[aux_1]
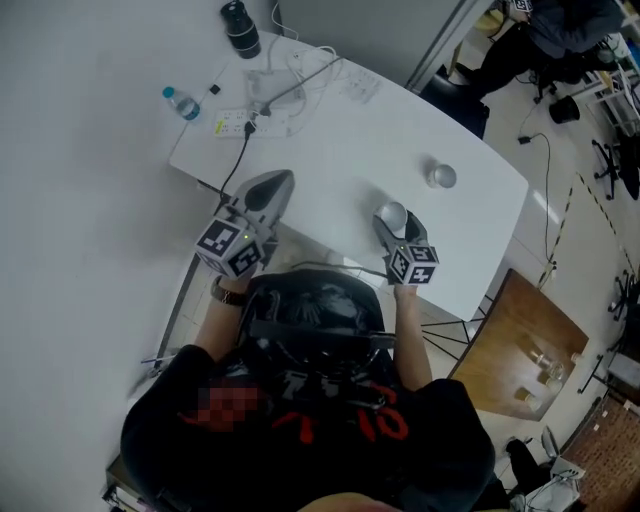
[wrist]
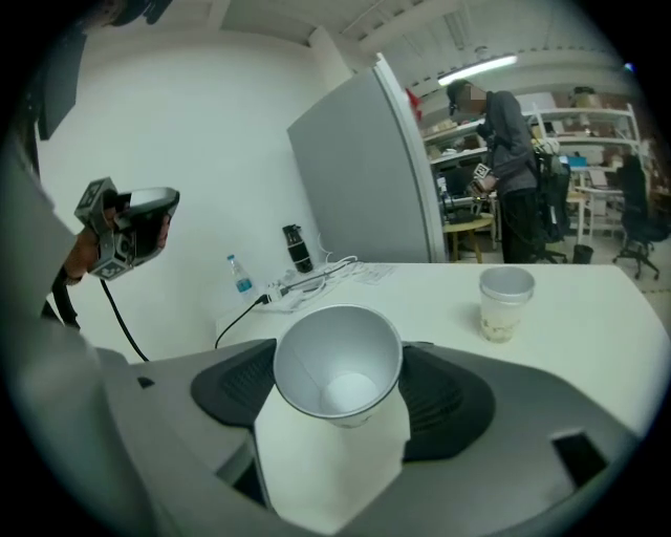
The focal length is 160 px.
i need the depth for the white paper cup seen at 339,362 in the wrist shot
0.109 metres.
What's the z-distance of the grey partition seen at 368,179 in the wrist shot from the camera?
0.557 metres.
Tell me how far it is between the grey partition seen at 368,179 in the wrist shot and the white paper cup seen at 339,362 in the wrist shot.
0.613 metres.
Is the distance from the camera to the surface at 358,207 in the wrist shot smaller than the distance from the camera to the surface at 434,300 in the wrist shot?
No.
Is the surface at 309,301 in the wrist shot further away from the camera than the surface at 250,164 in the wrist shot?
No.
